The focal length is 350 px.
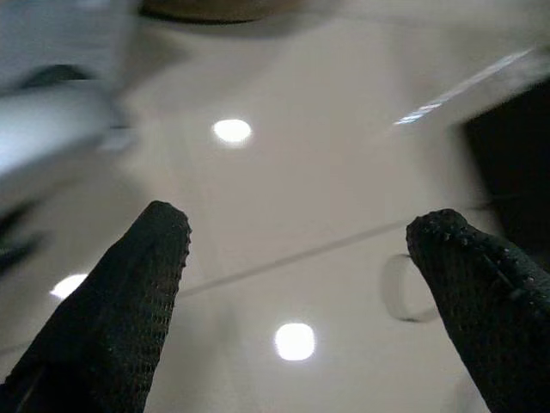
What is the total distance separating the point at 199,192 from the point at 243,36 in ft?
1.31

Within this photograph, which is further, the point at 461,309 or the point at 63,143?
the point at 63,143

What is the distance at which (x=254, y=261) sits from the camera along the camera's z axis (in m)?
0.63

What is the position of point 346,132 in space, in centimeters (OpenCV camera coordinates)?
(16.8, -16.3, 81.0)

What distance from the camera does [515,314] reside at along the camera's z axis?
0.206 feet

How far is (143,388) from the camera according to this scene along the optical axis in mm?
69

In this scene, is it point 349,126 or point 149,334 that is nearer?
point 149,334

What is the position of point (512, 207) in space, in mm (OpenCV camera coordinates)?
(602, 12, 882)

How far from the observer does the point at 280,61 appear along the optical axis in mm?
799

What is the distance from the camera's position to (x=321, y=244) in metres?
0.71

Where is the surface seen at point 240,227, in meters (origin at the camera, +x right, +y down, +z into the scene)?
(-0.061, 0.045, 0.634)

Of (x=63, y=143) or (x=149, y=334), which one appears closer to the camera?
(x=149, y=334)

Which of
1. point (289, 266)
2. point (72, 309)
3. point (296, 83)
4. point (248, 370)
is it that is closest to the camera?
point (72, 309)

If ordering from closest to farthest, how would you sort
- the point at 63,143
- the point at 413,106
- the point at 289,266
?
the point at 63,143 → the point at 289,266 → the point at 413,106

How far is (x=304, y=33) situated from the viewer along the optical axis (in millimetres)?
842

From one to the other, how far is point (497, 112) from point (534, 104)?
0.253ft

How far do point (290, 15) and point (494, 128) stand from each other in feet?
1.91

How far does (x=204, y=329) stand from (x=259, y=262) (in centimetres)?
14.6

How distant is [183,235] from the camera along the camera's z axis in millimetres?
95

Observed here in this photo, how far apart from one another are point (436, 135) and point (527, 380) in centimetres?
98.0

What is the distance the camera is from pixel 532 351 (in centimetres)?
6.1

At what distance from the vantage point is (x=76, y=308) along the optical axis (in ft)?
0.20

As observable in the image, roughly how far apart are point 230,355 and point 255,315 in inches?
2.95
